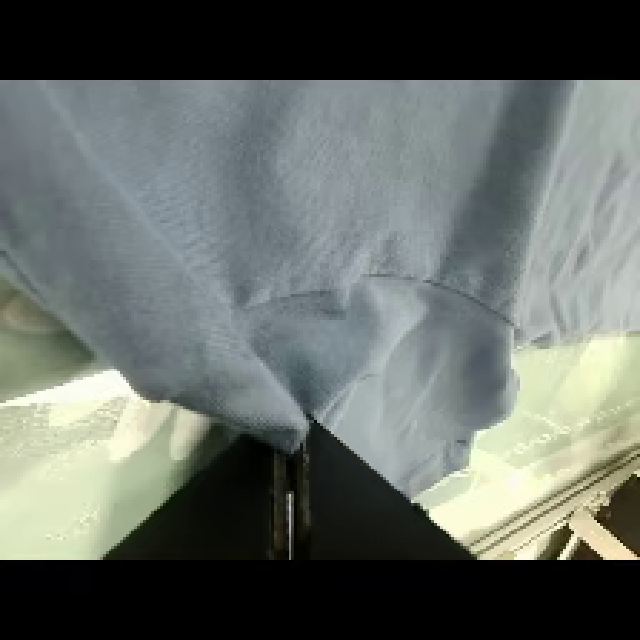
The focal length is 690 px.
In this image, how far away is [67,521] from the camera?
0.555ft

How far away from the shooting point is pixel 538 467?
441mm

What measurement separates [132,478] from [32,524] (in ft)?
0.09

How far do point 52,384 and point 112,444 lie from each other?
2.8cm

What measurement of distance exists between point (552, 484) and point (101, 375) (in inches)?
16.39

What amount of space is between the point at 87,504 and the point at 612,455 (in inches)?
20.48

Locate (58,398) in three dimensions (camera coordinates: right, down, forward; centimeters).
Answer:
(-5.2, 1.5, 14.9)

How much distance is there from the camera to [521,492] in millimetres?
443

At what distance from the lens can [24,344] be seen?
13.5 centimetres

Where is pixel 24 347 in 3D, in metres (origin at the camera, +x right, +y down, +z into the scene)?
(-0.054, 0.003, 0.136)

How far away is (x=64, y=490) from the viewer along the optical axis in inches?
6.44

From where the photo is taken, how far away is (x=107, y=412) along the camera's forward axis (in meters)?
0.16

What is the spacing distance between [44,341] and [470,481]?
27.7 centimetres

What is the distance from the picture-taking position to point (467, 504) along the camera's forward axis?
0.38 m

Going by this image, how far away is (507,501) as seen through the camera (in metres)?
0.43

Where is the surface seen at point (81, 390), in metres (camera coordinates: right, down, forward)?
(-0.048, 0.013, 0.152)

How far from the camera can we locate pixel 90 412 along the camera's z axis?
0.16 meters

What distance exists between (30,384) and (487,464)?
28.2 cm
